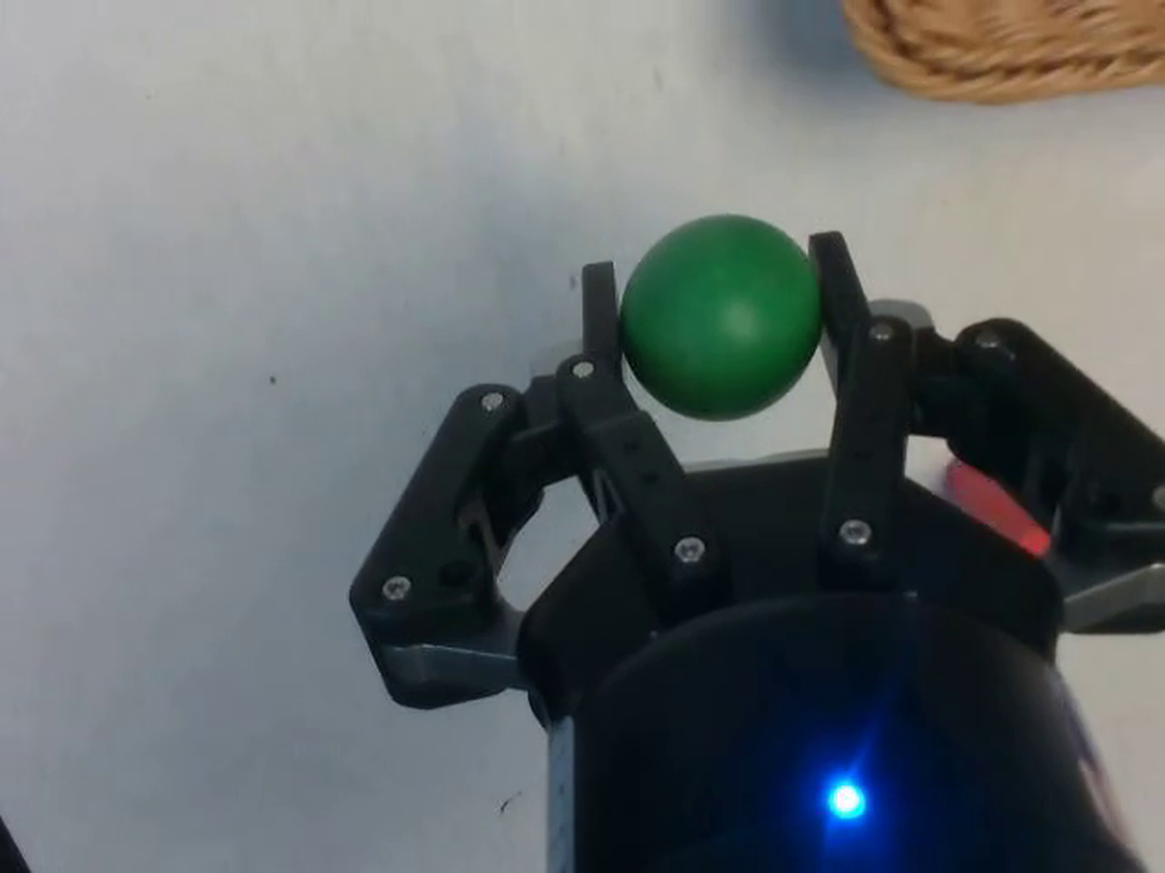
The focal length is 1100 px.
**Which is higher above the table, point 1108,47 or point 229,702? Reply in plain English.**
Point 1108,47 is higher.

